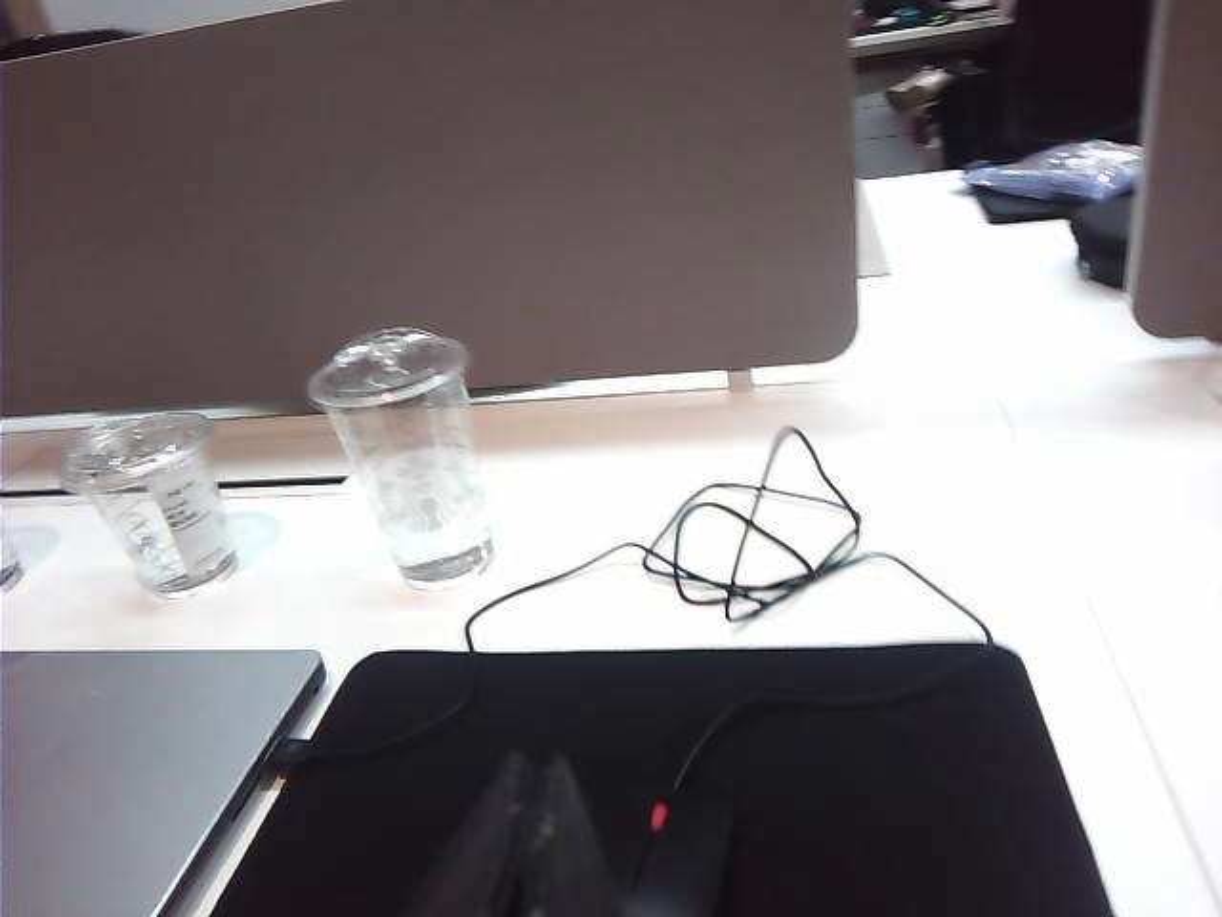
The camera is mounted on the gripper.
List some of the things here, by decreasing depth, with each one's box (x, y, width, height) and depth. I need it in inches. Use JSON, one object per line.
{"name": "clear plastic bag", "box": [962, 139, 182, 62], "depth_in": 40.4}
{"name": "clear plastic cup", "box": [0, 522, 23, 68], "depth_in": 25.7}
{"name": "clear plastic cup", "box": [61, 413, 176, 185], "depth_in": 21.9}
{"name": "black cable", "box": [271, 426, 724, 367], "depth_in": 19.9}
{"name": "clear plastic cup", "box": [307, 329, 186, 261], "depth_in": 19.2}
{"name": "silver laptop", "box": [0, 651, 323, 266], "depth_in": 17.1}
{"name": "black mouse pad", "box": [216, 644, 895, 273], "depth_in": 14.9}

